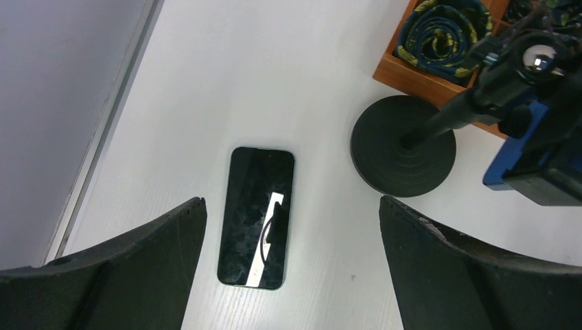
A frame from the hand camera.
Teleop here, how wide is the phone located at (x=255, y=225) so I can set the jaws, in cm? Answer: ~6.9 cm
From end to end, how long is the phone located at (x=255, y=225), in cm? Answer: ~14.6 cm
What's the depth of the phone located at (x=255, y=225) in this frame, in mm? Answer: ~314 mm
